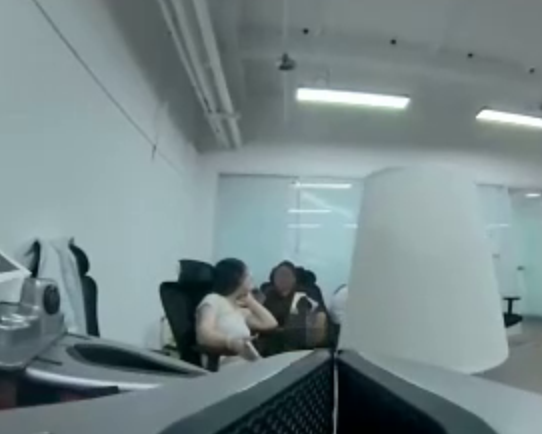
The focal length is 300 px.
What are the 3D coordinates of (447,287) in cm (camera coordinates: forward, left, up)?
(19.6, -12.8, -5.5)

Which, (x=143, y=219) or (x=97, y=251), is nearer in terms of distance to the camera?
(x=97, y=251)

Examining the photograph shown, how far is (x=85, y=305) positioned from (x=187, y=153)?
2.268 meters

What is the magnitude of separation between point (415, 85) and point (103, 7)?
11.219 feet

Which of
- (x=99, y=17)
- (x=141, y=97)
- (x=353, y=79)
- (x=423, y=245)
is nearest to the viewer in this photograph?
(x=423, y=245)

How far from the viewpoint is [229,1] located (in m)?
2.190

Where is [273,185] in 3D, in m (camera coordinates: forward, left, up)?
(3.774, -0.018, 0.396)

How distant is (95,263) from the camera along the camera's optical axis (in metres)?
1.798

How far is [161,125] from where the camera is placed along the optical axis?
2.719 m

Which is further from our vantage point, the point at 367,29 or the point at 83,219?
the point at 367,29

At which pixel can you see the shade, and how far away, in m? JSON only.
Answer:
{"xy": [421, 271], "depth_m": 0.206}

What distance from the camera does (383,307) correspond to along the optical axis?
217mm

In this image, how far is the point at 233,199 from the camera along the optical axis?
378.0 centimetres

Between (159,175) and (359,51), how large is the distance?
2460 millimetres

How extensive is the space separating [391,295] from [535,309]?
5.039 meters

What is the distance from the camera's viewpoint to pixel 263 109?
387.0 centimetres

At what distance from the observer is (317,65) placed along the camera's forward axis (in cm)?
321.2

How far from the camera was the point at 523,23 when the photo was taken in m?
2.097
